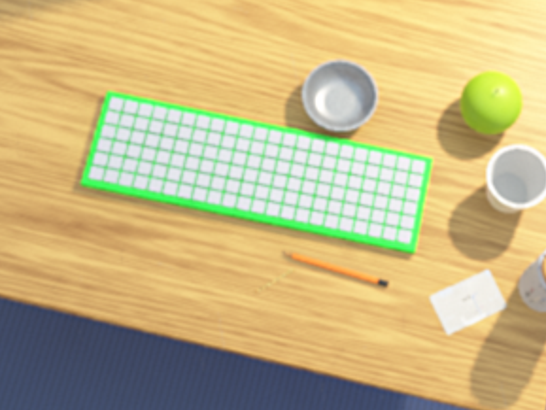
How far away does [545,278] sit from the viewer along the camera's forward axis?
109.3 centimetres

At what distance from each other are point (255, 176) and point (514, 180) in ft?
1.115

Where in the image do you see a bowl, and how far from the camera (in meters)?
[341, 95], 1.295 meters

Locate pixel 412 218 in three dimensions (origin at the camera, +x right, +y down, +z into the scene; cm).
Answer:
(17.9, 1.7, 123.4)

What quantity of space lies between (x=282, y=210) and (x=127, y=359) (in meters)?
0.837

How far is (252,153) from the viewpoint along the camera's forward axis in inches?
49.95

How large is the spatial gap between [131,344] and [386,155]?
2.958ft

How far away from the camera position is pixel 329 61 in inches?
50.33

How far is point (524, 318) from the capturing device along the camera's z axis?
1.211 metres

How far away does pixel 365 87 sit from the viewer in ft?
4.222

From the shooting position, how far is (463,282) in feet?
4.022

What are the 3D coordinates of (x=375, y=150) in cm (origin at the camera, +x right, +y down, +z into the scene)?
(13.3, -7.2, 126.3)

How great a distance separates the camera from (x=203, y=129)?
4.200ft

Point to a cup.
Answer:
(516, 178)

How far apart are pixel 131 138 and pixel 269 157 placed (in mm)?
177

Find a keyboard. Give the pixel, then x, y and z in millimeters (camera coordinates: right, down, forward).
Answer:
(257,172), at (-19, -41, 1260)

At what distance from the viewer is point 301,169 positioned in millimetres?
1258
